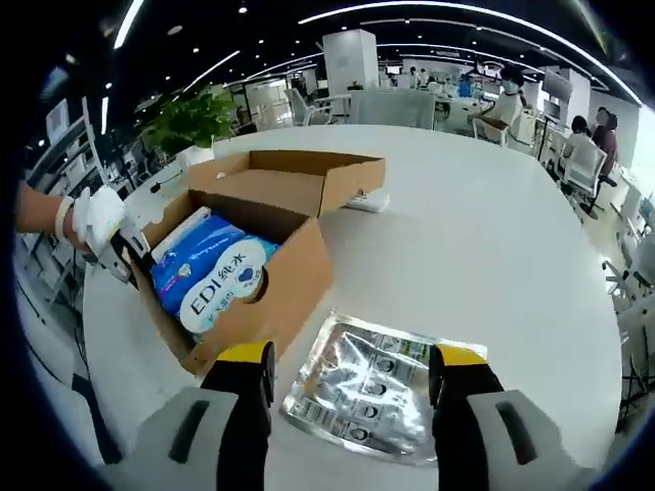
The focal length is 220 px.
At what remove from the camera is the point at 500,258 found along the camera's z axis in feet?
0.757

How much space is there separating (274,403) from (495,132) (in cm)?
224.7

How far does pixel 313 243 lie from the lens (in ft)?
0.613

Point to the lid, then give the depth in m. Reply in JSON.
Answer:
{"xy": [297, 176], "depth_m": 0.332}

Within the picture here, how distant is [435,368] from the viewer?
8.5 cm

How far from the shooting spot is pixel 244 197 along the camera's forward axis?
0.239 m

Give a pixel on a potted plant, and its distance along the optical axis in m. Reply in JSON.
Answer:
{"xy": [189, 118], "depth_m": 0.478}

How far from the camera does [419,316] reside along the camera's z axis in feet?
0.653

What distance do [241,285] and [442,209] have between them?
30.9 centimetres

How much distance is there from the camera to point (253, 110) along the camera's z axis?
4.164 metres

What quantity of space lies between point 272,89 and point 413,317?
6.037 meters

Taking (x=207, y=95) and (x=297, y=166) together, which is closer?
(x=297, y=166)

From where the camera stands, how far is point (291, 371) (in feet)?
0.571

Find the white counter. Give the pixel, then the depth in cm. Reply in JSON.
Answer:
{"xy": [481, 256], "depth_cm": 23.9}

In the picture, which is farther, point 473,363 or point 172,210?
point 172,210

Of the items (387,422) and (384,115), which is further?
(384,115)

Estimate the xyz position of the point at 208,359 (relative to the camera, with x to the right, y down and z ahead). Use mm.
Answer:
(-88, 73, 111)

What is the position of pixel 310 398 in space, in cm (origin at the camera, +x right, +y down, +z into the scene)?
(-2.5, 12.8, 15.4)

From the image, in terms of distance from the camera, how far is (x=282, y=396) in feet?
0.514

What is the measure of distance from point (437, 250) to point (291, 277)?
0.616 ft

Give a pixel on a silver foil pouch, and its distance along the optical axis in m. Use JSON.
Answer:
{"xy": [374, 384], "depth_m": 0.158}

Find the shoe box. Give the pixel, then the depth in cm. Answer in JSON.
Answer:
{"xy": [268, 268], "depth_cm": 14.7}
